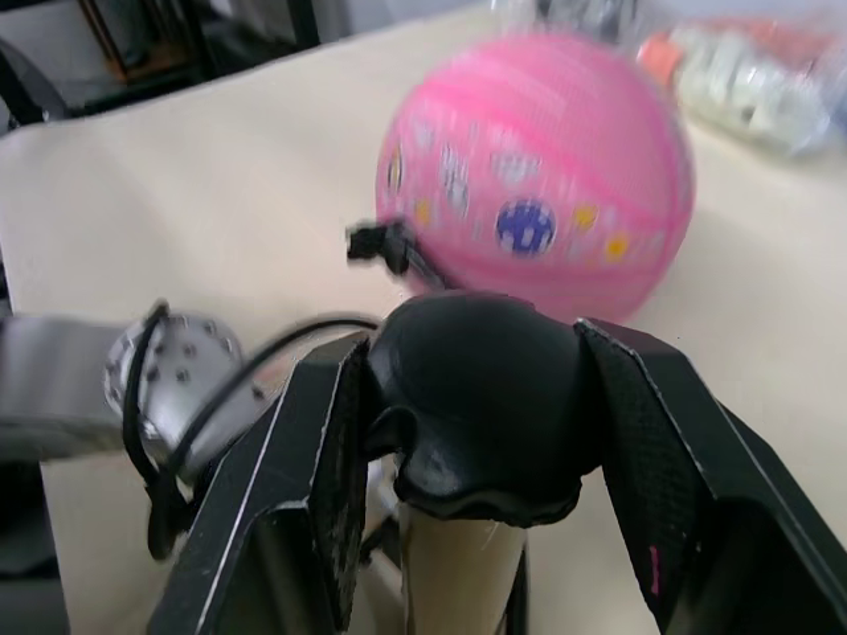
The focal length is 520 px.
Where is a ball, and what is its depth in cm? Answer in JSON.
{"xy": [534, 168], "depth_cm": 23.4}
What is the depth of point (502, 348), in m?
0.080
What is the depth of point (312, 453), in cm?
6.1
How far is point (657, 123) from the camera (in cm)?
25.1
